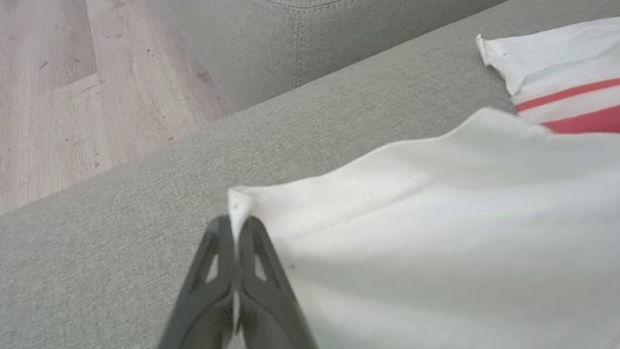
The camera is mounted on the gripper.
Input: From the camera, how far is the surface at (x=20, y=90)? I need it in inches.
Output: Approximately 36.7 inches
Input: distance camera the surface at (x=150, y=12)
I need it in inches.
Output: Approximately 43.0 inches
Input: Under 12 inches from the camera, the surface at (x=113, y=312)?
Output: Yes
Input: Depth estimate for the surface at (x=416, y=66), please. I need it in inches.
Output: Approximately 10.8 inches
Input: what's the real distance the surface at (x=20, y=90) to the surface at (x=113, y=312)
I need it in inches.
Output: Approximately 40.7 inches
Input: the depth at the surface at (x=407, y=1)? I need it in inches.
Output: Approximately 16.7 inches
